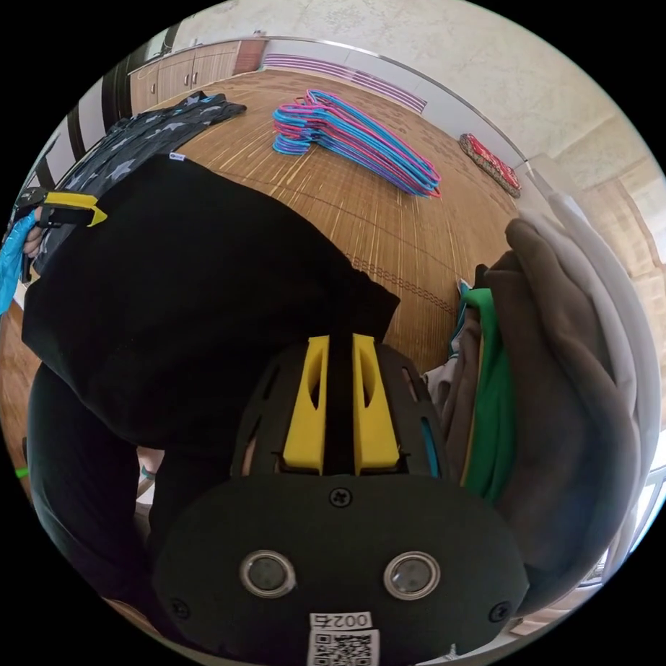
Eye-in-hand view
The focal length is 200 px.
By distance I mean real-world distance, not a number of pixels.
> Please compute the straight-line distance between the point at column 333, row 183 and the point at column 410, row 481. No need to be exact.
The distance is about 44 centimetres.
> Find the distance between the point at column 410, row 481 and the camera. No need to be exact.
I'd say 4 centimetres.
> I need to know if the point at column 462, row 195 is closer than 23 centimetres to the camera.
nope
